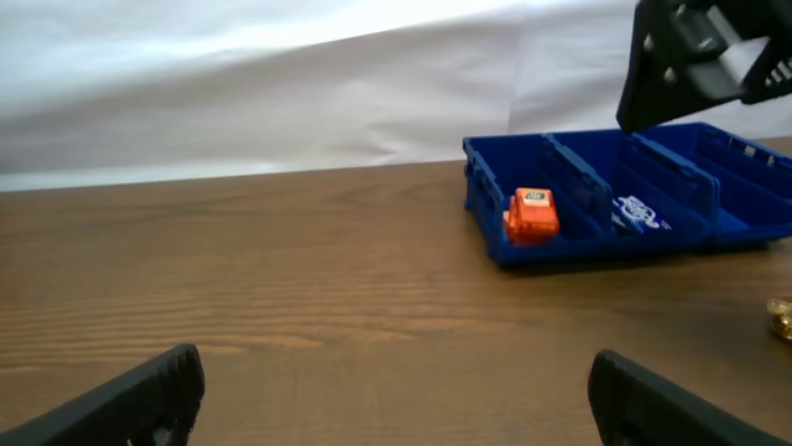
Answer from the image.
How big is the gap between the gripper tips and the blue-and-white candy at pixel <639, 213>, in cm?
42.2 centimeters

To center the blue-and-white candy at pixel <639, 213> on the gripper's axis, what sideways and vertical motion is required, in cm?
right 24.5 centimeters, down 10.4 centimeters

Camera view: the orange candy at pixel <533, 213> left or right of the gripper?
right

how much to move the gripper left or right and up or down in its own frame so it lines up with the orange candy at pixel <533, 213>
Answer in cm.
right 12.6 centimeters, down 9.4 centimeters

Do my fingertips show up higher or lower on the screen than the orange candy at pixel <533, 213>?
lower

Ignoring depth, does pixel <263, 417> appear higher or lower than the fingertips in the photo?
lower

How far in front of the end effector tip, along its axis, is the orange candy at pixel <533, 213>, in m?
0.297 meters

